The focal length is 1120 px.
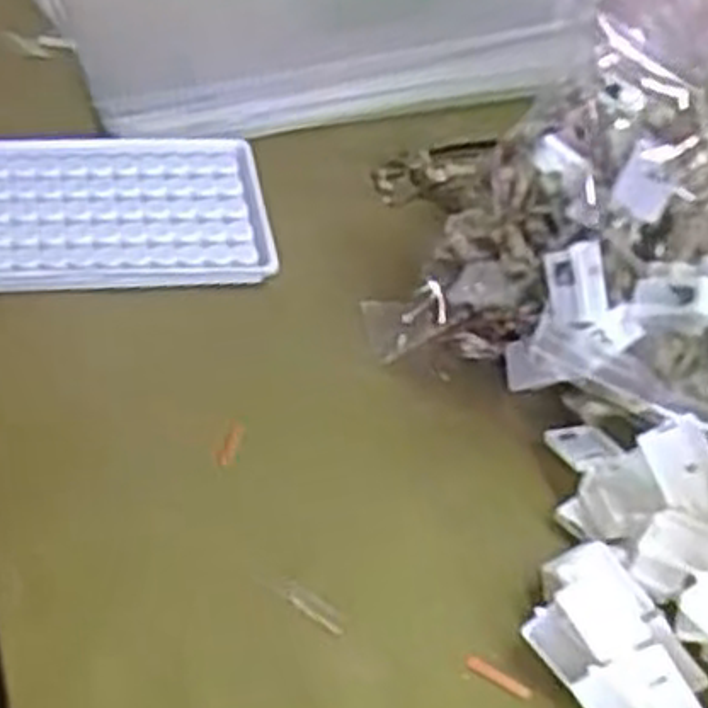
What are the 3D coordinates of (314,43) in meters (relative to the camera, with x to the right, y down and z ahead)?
(-0.023, -0.153, 0.597)

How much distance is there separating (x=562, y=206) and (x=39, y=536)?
0.760 ft

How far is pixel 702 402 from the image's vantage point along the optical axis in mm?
410

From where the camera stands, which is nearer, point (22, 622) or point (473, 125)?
point (22, 622)

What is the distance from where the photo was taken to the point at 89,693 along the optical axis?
13.28 inches

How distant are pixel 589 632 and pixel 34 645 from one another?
17.6 cm

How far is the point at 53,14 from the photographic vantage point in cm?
63.7

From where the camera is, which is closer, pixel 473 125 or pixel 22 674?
pixel 22 674

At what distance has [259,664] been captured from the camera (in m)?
0.357

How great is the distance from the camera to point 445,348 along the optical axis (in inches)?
18.21

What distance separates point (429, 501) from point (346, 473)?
32 mm

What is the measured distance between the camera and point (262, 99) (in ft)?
1.896

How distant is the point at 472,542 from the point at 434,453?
0.042 meters

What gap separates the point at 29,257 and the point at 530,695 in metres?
0.264

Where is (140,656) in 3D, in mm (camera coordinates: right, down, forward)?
(-69, 98, 352)

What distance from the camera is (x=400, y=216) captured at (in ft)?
1.771

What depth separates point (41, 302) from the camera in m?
0.461

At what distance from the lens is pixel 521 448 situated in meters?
0.449

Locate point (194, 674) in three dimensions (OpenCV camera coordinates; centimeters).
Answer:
(-5.0, 10.3, 34.9)

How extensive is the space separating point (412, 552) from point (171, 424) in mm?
101
